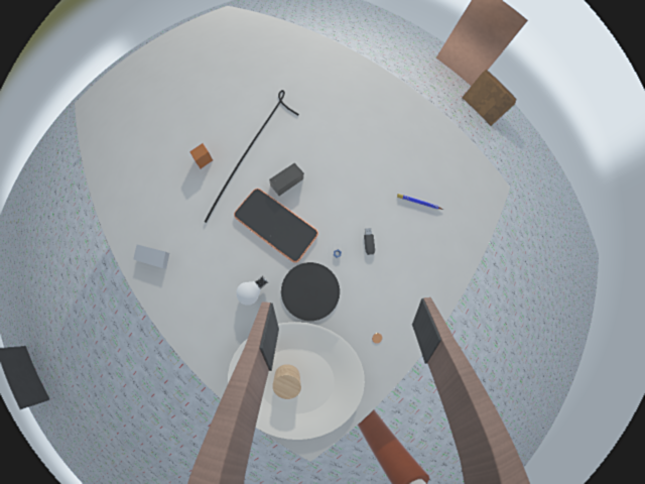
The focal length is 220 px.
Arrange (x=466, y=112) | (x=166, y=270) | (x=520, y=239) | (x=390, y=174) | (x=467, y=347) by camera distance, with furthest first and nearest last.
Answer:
1. (x=466, y=112)
2. (x=520, y=239)
3. (x=467, y=347)
4. (x=390, y=174)
5. (x=166, y=270)

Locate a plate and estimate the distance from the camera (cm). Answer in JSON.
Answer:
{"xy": [319, 380], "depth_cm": 32.9}

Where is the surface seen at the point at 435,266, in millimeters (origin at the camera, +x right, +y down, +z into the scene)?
(230, 50, 407)

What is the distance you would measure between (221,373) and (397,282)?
1.182ft

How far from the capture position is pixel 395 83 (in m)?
0.524

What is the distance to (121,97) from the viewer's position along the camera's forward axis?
405 millimetres

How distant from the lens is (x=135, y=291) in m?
0.316

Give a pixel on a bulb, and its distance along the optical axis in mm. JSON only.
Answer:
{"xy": [250, 290], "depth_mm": 321}

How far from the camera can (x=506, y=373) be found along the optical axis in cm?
126.4

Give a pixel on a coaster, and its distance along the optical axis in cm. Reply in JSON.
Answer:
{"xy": [310, 291], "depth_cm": 36.2}

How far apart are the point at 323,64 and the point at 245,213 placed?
50.8 centimetres

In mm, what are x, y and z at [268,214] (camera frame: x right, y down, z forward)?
(-94, -48, 377)

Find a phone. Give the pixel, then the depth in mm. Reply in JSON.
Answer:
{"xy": [276, 225], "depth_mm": 374}

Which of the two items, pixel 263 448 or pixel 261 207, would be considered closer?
pixel 261 207

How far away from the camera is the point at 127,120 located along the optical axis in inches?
15.34

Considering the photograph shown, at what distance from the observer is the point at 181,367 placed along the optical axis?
1.018 metres

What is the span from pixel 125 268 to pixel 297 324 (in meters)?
0.369

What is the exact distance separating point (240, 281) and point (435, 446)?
6.616ft

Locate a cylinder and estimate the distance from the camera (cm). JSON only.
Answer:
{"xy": [286, 382], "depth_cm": 27.8}

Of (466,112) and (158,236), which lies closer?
(158,236)

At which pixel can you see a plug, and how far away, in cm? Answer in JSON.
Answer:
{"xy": [369, 242], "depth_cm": 38.9}

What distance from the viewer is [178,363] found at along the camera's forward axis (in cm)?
102.1

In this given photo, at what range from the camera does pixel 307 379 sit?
1.074 ft
